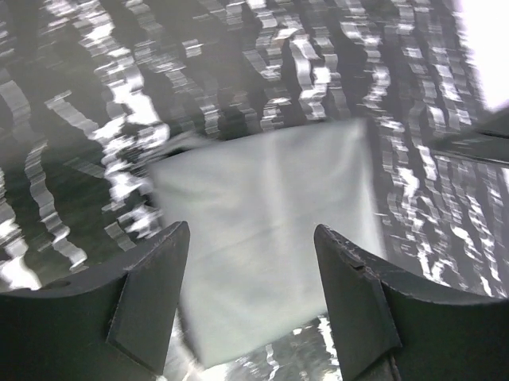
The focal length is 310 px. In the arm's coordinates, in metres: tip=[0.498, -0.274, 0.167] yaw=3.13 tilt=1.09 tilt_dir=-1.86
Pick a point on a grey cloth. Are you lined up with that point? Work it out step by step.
Grey cloth: pixel (253, 196)
Where the gripper would land if lowered vertically: (174, 235)
Gap right in the image: about 0.065 m
Gap up in the image: about 0.038 m
Image right, in the arm's axes = (cos(yaw), sin(yaw)) = (cos(3.13), sin(3.13)) = (-1.000, 0.012)
Image up, in the arm's axes = (-sin(yaw), cos(yaw)) = (-0.012, -1.000)
Move = gap right * image right + gap up * image up = 0.065 * (-1.000, 0.012) + 0.038 * (-0.012, -1.000) = (-0.065, -0.037) m
Target = tip + move = (0.498, -0.274) + (-0.065, -0.037) = (0.433, -0.311) m
Distance to move = sqrt((-0.065)^2 + (-0.037)^2) = 0.075 m
Lined up (within 0.02 m)? 0.075 >= 0.02, so no
